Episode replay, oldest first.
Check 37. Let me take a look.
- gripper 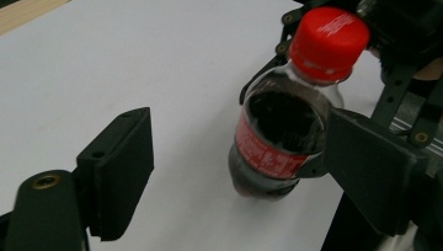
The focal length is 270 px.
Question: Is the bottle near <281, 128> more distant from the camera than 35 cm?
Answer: no

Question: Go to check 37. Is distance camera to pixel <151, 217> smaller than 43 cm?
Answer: yes

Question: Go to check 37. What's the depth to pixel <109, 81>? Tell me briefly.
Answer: 34.7 cm from the camera.

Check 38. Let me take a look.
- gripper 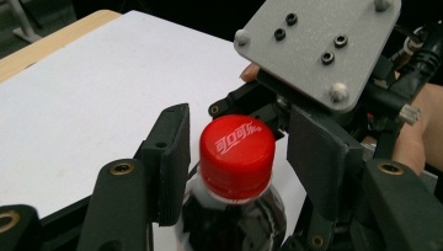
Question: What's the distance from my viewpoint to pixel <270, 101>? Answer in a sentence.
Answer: That's 18.3 cm.

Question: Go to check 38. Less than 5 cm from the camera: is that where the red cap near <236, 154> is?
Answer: no

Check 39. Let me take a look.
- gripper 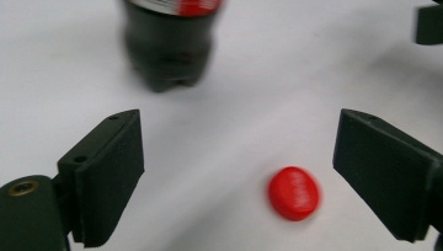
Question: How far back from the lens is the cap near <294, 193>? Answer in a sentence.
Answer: I'd say 15.8 cm.

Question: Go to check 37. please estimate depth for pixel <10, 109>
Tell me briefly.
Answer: Around 30.8 cm.

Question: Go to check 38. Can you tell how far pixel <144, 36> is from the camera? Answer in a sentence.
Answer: The camera is 54.1 cm from pixel <144, 36>.

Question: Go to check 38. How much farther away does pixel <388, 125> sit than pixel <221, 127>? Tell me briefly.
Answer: 3.8 cm more distance.

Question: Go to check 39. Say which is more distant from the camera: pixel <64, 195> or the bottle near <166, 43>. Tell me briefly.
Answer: Probably the bottle near <166, 43>.

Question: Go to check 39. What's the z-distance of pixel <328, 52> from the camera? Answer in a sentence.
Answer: Pixel <328, 52> sits about 25.9 cm away.

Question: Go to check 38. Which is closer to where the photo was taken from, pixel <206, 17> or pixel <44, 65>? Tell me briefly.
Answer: Looks like pixel <44, 65>.

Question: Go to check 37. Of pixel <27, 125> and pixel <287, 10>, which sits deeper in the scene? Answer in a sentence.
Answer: Pixel <287, 10> is the farther one.

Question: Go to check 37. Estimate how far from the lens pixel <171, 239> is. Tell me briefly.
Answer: About 24.9 cm.

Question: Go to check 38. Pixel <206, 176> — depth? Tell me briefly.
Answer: 11.0 cm, roughly.

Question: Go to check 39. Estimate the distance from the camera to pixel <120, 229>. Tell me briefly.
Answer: Approximately 13.6 cm.

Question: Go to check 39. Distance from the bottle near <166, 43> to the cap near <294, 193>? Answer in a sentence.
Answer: It's about 11.6 cm.

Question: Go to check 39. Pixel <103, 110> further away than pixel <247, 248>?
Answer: yes

